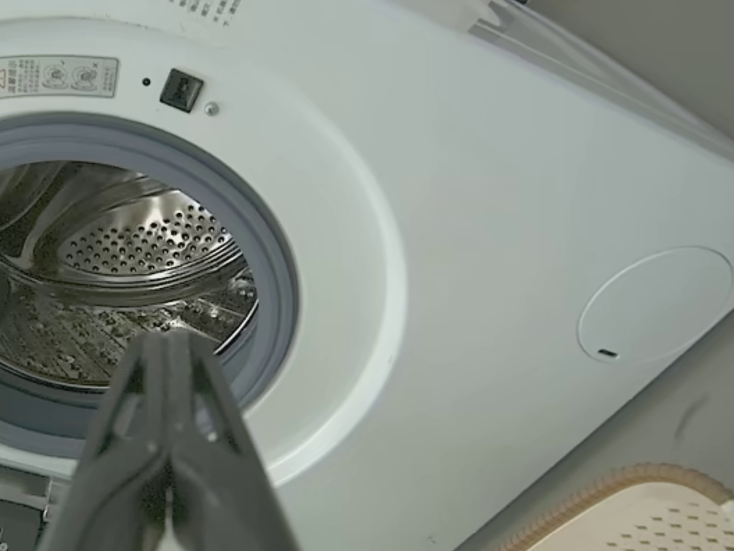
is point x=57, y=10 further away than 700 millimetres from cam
no

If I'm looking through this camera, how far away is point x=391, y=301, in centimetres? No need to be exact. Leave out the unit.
55

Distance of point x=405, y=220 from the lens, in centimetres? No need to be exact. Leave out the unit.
49

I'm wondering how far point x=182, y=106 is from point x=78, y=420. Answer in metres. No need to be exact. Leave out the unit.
0.34

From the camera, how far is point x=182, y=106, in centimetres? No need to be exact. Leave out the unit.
42

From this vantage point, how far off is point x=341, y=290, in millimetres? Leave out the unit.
537

